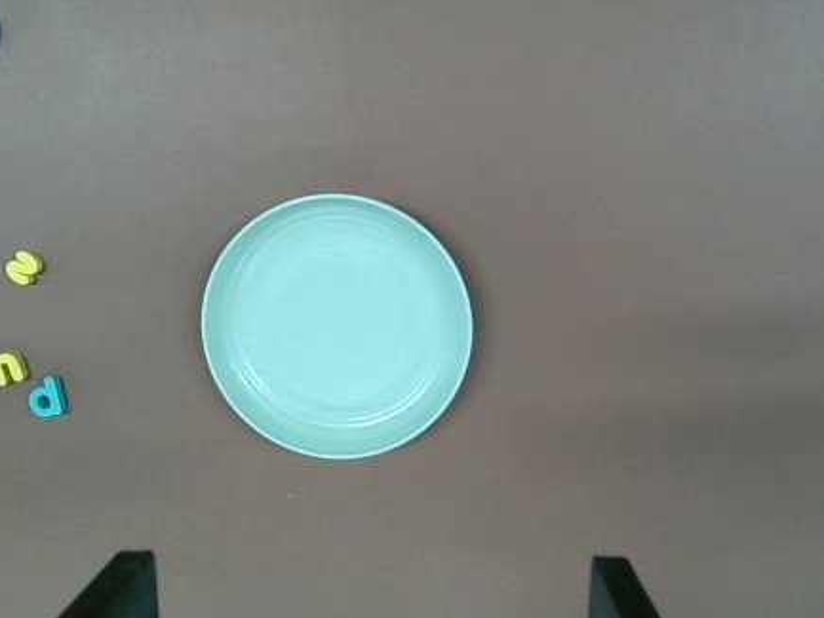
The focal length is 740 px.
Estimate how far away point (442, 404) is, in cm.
55.1
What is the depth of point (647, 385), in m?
0.564
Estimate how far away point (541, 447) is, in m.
0.576
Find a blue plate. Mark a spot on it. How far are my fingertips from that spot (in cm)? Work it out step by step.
Where the fingertips would meet: pixel (380, 573), depth ≈ 16.4 cm
Blue plate: pixel (337, 329), depth ≈ 55.8 cm
Forward = object depth - fingertip depth = 55.8 - 16.4 = 39.4 cm
Right of the fingertips ≈ -5.8 cm
Down from the fingertips ≈ -4.1 cm
Straight-line distance = √(forward² + right² + down²) = √(39.4² + (-5.8)² + (-4.1)²) = 40.0 cm
